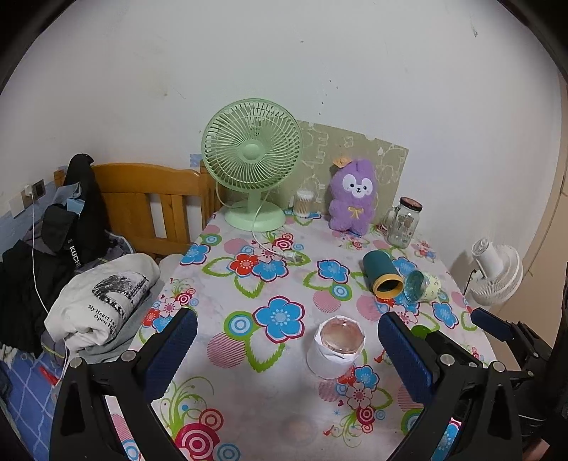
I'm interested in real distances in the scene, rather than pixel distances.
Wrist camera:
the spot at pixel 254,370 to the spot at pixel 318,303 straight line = 17.1 cm
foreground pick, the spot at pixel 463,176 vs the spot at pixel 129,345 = the spot at pixel 129,345
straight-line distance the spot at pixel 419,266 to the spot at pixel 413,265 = 2.3 cm
